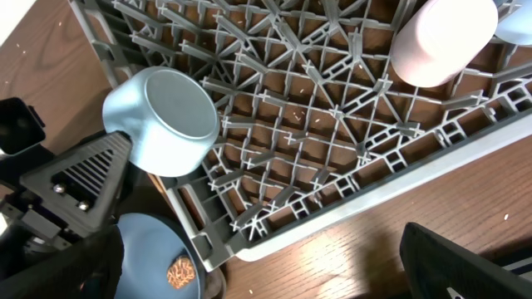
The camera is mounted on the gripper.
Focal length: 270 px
### please estimate depth for the pinkish cup at x=436, y=37
Options: 13cm | 22cm | 8cm | 5cm
22cm

### How much should the claw move across and up or down to aim at the pinkish cup at x=436, y=37?
Options: 14cm to the right, 6cm up | 14cm to the right, 6cm down | 14cm to the left, 6cm down | 14cm to the left, 6cm up
14cm to the right, 6cm up

